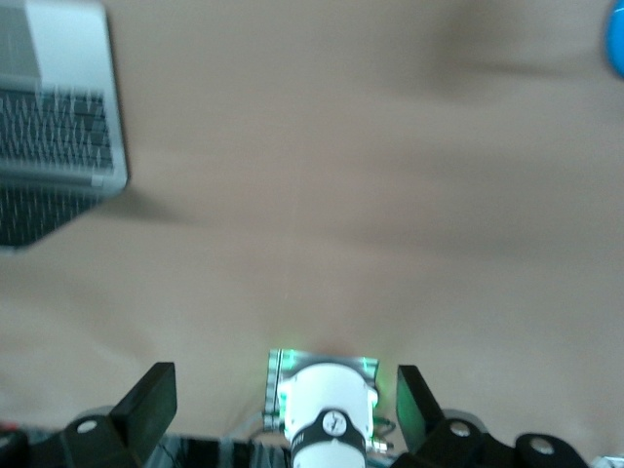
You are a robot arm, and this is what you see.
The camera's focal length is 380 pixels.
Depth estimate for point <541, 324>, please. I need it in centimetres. 63.2 cm.
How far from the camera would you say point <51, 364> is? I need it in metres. 0.690 m.
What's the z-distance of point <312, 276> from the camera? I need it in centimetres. 59.1 cm.
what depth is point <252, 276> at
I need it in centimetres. 59.3 cm.
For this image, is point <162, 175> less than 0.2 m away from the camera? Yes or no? No.
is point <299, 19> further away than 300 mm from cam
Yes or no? Yes.
